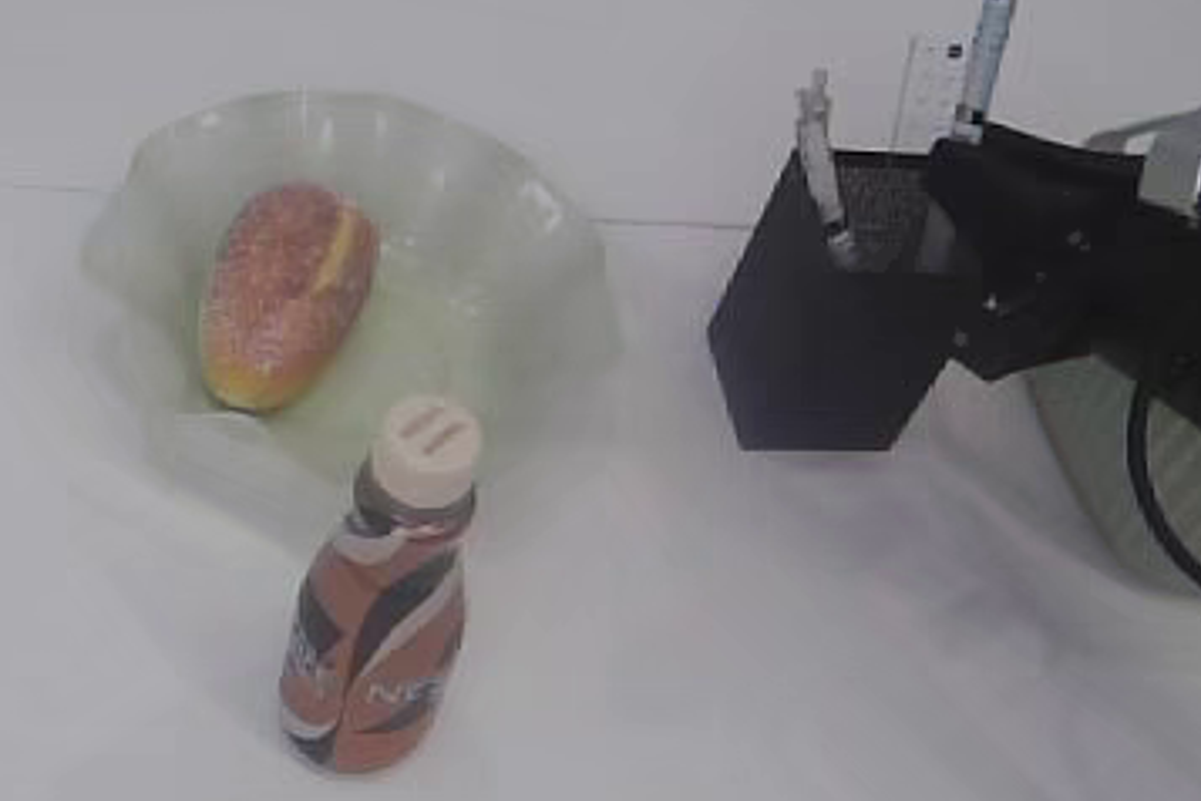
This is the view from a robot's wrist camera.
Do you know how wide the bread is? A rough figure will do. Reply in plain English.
It measures about 6 cm.

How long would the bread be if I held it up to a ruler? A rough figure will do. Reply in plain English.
Around 10 cm long.

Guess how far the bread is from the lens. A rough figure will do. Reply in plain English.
Somewhere near 66 cm.

